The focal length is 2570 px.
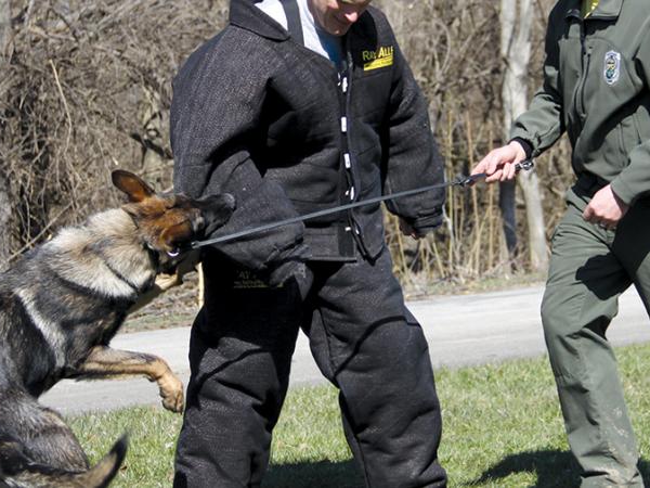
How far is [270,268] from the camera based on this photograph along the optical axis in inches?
322

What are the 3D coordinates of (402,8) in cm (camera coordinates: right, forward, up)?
(76, 2504, 230)

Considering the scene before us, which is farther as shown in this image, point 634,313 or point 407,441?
point 634,313

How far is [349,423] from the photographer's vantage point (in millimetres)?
9291

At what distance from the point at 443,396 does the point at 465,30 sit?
12.4 metres

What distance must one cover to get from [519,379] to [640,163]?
632cm

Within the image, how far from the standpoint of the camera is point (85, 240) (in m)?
8.70

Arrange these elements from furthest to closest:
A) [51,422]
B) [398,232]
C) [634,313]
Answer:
[398,232] > [634,313] > [51,422]

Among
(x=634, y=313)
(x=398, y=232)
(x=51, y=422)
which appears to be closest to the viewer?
(x=51, y=422)

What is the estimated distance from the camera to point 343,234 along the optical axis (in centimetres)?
887

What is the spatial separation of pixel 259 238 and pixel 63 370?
2.63 feet

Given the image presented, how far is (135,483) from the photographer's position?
10.7m

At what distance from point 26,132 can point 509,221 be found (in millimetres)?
7392

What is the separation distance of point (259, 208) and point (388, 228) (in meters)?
16.3

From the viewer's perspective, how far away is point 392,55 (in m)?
9.08

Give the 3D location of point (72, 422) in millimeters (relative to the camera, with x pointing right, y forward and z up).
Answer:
(-1276, 13002, -899)

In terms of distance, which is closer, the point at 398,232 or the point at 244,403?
the point at 244,403

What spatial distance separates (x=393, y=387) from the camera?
9028 millimetres

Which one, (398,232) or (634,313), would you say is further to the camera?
(398,232)

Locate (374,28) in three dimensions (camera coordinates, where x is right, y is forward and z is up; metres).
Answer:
(0.17, 8.97, 0.75)

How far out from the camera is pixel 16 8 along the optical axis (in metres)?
20.0

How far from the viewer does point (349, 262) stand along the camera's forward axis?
29.3 feet

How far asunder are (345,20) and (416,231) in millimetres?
1519
